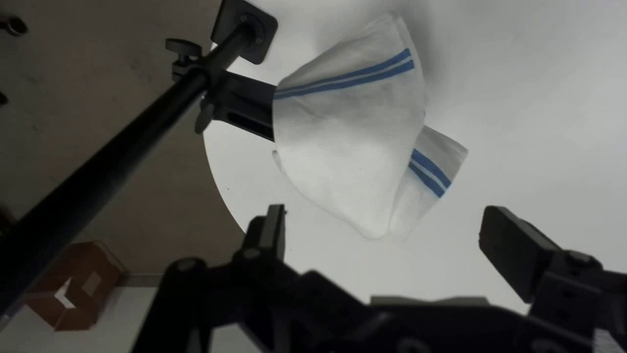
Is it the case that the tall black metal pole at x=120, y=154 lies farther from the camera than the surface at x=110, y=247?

No

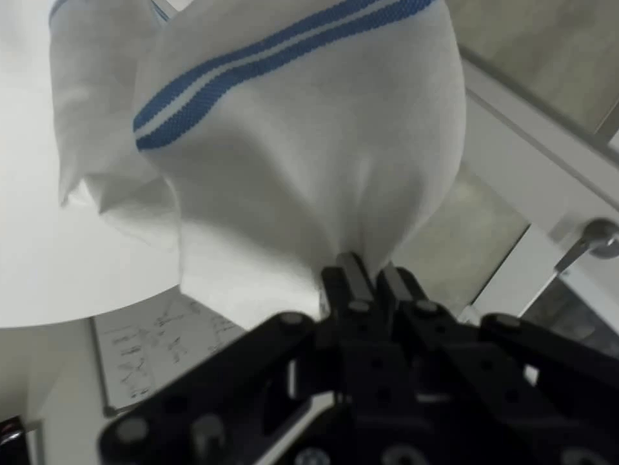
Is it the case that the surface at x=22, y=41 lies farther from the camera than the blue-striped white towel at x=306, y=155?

Yes

